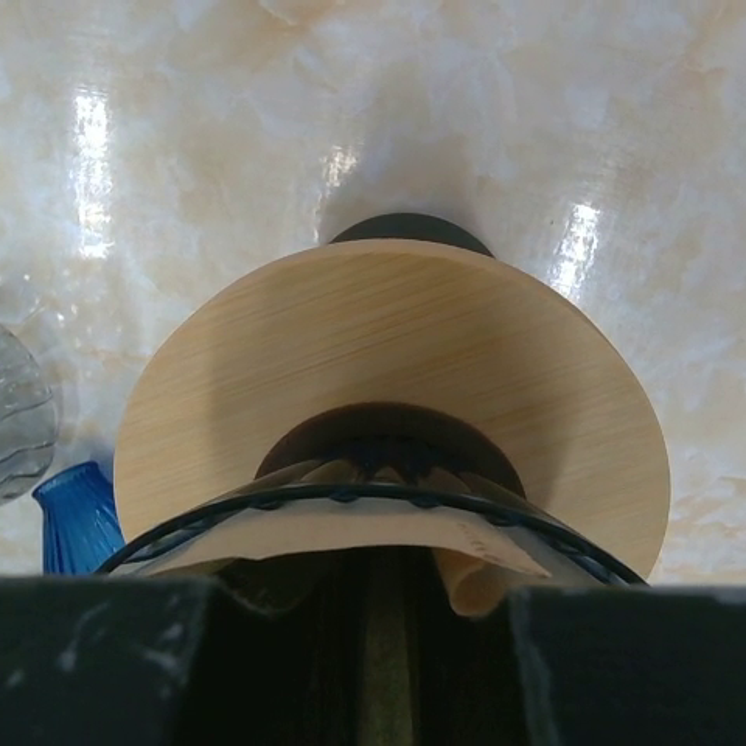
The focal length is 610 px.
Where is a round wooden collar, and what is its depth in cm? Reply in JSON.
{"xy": [437, 327], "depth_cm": 12.0}
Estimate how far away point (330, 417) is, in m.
0.13
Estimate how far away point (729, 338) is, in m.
0.26
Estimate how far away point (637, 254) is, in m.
0.25
